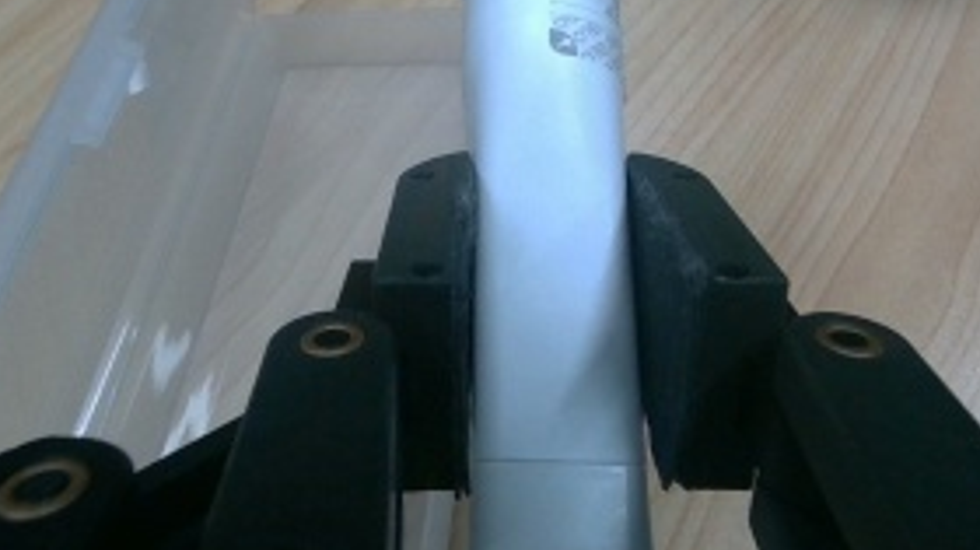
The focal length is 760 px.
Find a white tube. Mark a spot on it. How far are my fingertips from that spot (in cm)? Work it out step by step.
Where the fingertips would meet: at (541, 247), depth ~ 11.4 cm
White tube: at (561, 530), depth ~ 7.8 cm
Ahead = object depth - fingertip depth = 7.8 - 11.4 = -3.6 cm
Right of the fingertips ~ -0.1 cm
Down from the fingertips ~ 2.7 cm
Straight-line distance = sqrt(ahead**2 + right**2 + down**2) = sqrt((-3.6)**2 + (-0.1)**2 + 2.7**2) = 4.5 cm
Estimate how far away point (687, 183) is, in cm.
9.2
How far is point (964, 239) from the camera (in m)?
0.169
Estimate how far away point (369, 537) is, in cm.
5.1
